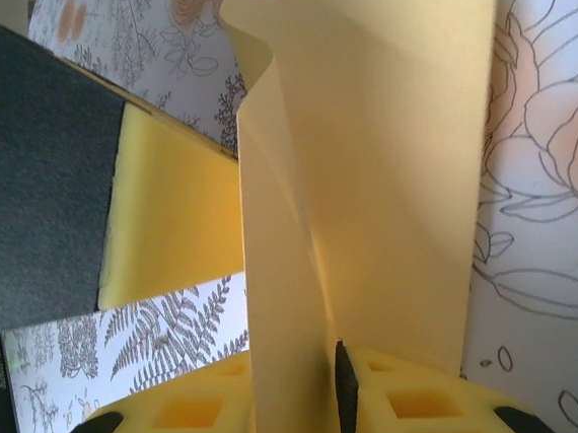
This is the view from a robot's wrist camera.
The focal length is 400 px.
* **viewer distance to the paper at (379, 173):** 9.6 centimeters
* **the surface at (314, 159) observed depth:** 10.8 centimeters
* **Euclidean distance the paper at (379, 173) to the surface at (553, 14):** 4.8 centimeters
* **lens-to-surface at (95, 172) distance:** 6.5 centimeters
